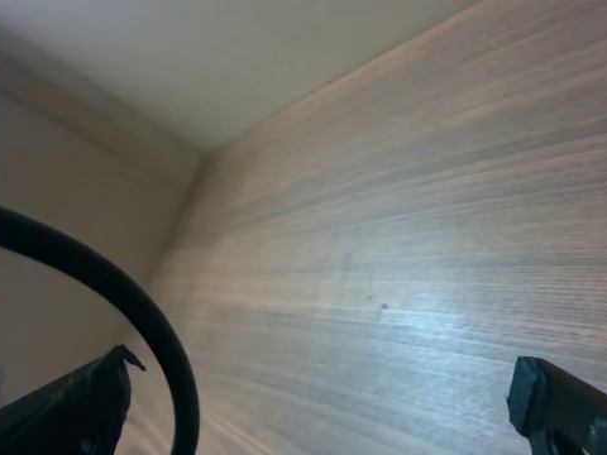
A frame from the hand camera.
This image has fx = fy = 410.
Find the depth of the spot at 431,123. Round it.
It's about 43 centimeters away.
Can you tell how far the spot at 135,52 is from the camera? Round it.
It's about 78 centimeters away.
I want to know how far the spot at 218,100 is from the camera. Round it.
Estimated at 83 centimeters.
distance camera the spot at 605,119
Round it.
28 centimeters, roughly.
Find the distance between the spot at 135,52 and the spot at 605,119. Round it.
About 77 centimeters.
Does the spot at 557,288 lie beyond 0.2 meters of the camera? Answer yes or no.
yes
